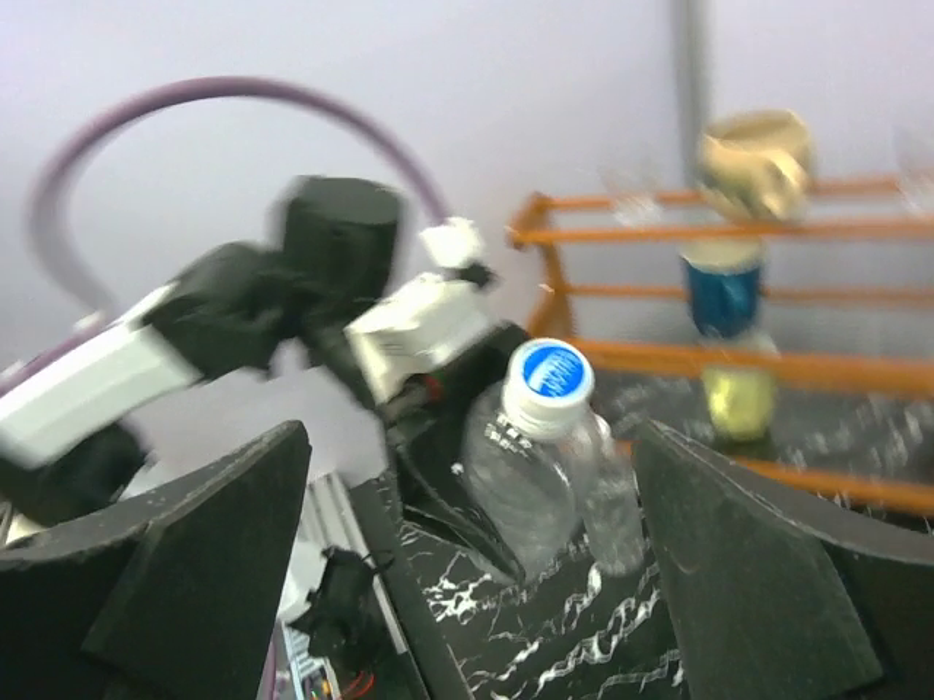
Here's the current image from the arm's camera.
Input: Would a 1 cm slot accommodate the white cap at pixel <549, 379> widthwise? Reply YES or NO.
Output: NO
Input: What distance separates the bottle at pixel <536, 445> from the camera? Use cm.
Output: 23.6 cm
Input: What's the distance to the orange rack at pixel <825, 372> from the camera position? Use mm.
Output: 578 mm
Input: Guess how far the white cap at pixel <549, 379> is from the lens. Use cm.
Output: 20.7 cm
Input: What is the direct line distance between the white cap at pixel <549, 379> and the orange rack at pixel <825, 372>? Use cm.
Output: 49.8 cm
